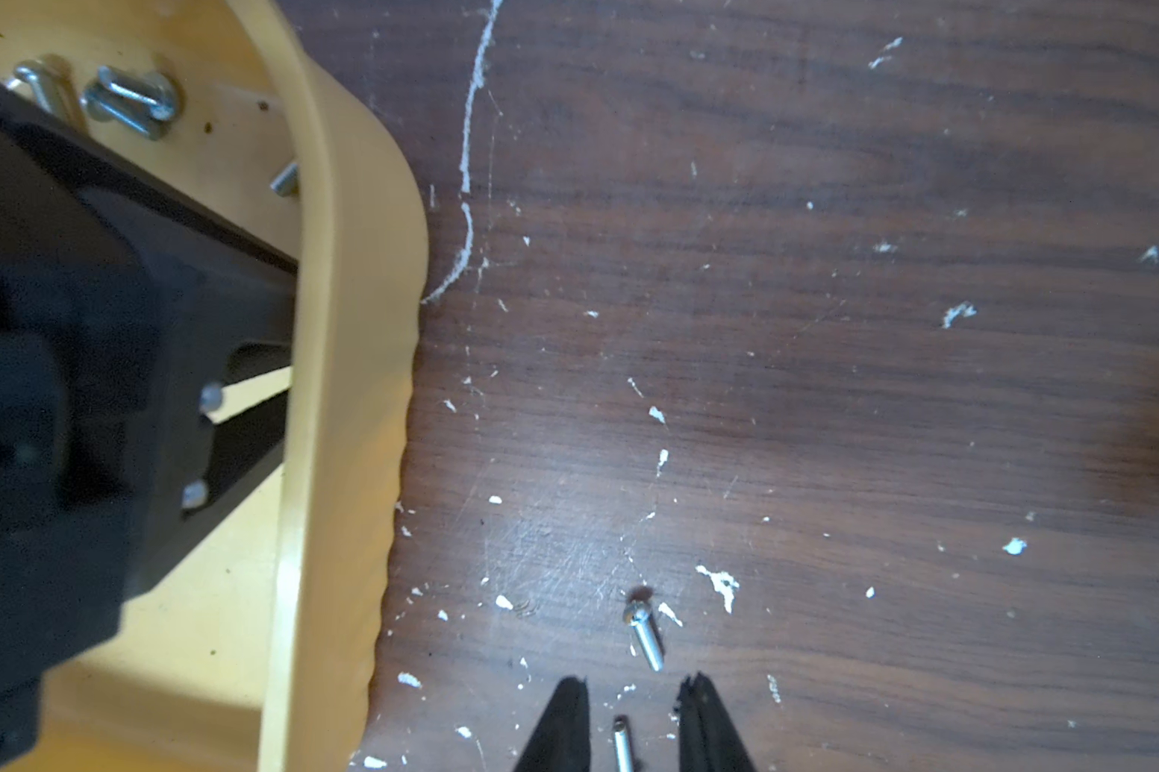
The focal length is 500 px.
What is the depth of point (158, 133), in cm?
15.1
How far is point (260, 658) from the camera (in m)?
0.181
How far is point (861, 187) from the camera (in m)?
0.144
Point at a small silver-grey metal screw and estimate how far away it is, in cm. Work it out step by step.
Pixel: (637, 612)
Opposite edges: (633, 600), (653, 671)
Size in pixels = √((653 - 633)² + (671 - 600)²) = 74 px
True size ≈ 2.6 cm
Distance from the camera = focal length × true size / size in pixels = 500 × 2.6 / 74 = 17.6 cm
